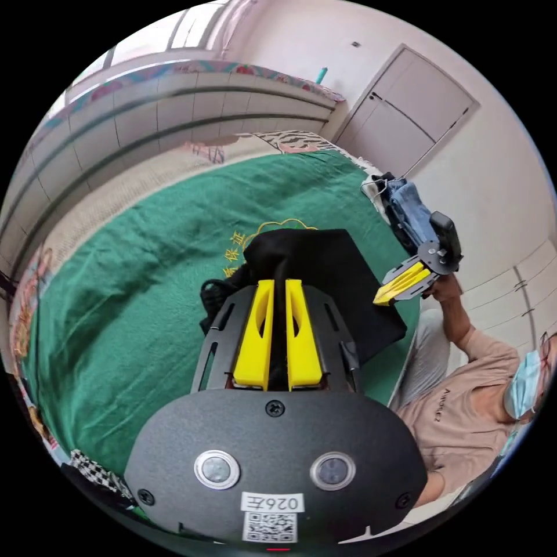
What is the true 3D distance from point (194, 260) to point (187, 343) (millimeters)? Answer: about 203 mm
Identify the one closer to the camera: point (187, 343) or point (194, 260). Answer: point (187, 343)
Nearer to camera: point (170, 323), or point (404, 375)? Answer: point (170, 323)
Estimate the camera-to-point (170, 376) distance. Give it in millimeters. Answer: about 266 mm
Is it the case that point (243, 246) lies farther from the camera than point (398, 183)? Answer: no
